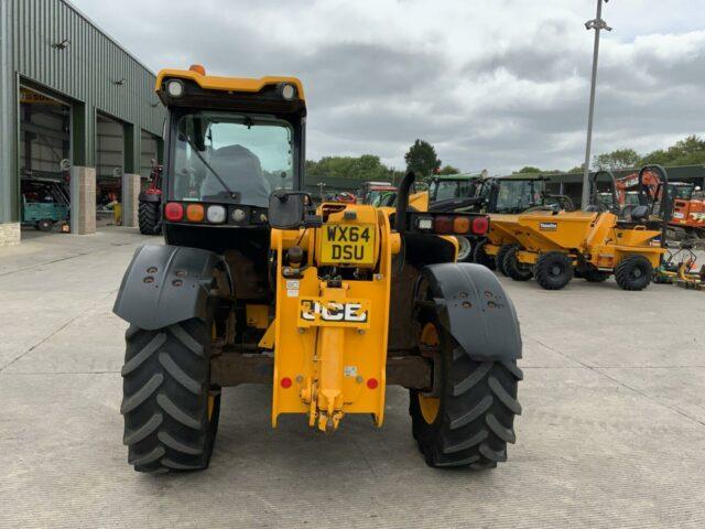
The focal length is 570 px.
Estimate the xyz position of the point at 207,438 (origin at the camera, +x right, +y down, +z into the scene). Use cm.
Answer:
(-80, 95, 313)

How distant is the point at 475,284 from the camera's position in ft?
10.3

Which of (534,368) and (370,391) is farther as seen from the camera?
(534,368)

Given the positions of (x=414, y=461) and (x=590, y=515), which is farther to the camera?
(x=414, y=461)

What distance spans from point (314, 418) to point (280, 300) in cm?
61

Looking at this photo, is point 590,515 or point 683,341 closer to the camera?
point 590,515

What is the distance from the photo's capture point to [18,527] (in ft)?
8.51

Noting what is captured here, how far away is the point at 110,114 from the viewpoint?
2180cm

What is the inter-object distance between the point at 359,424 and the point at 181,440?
4.46 feet

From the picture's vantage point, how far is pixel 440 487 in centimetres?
307

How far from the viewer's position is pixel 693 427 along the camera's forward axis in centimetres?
415

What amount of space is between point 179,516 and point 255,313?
1769 mm

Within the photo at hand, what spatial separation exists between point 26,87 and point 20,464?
16.3 metres

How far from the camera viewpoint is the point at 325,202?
12.5ft

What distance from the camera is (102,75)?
20.8 m

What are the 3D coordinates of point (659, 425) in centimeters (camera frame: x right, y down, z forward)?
(223, 118, 415)

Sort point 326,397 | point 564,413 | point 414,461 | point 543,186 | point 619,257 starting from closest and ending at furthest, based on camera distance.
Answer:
point 326,397
point 414,461
point 564,413
point 619,257
point 543,186

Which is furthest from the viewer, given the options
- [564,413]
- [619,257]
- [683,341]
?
[619,257]

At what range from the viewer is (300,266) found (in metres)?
3.04

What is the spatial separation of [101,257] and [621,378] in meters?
12.1

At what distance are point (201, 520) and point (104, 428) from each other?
1413 mm

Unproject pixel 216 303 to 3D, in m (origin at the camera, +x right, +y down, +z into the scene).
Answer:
(-0.78, 0.22, 3.26)

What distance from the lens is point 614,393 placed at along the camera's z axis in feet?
15.9
